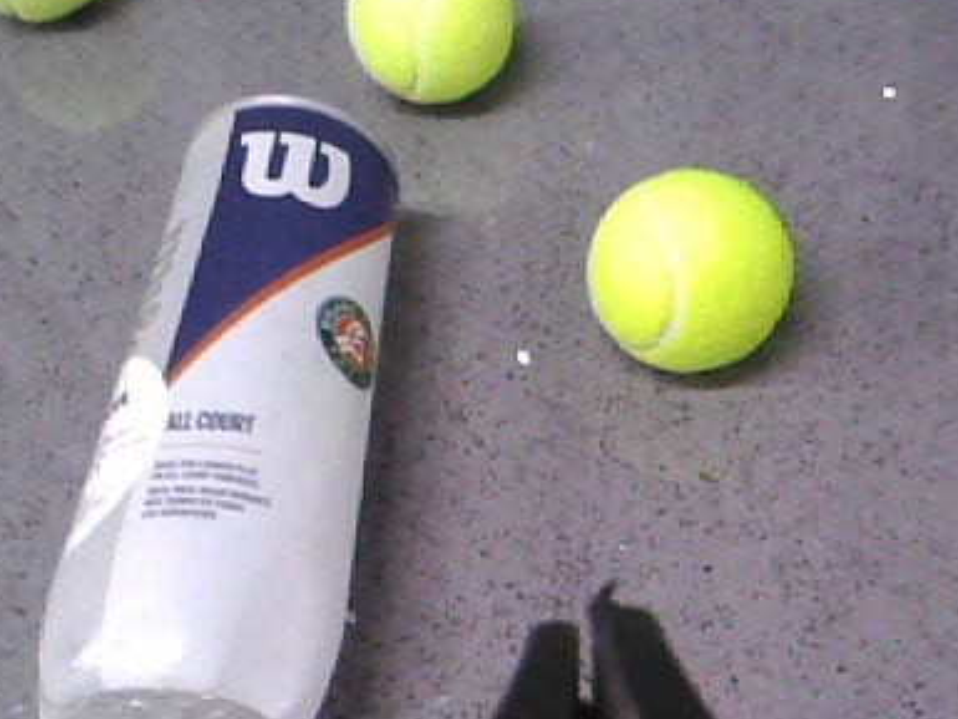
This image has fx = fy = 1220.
[INFO] jaw tip to the can @ (195, 613) distance: 19.9 centimeters
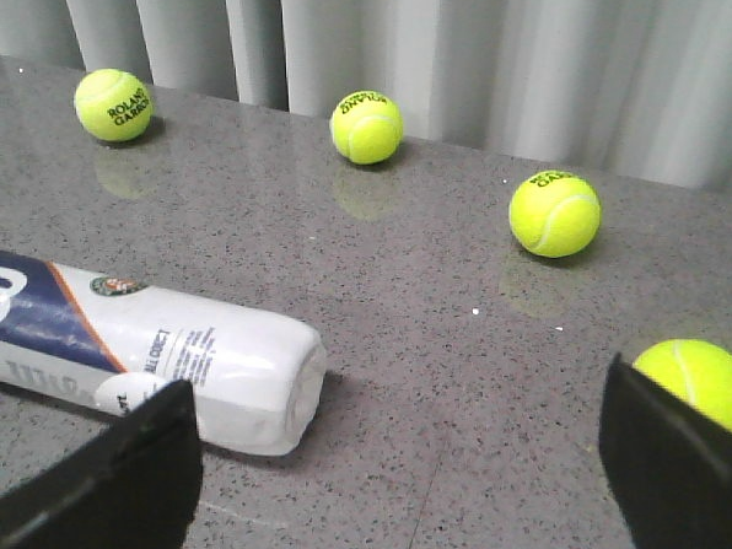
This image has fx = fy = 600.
[INFO] jaw tip to the tennis ball @ (714, 381) distance: 25.7 centimeters
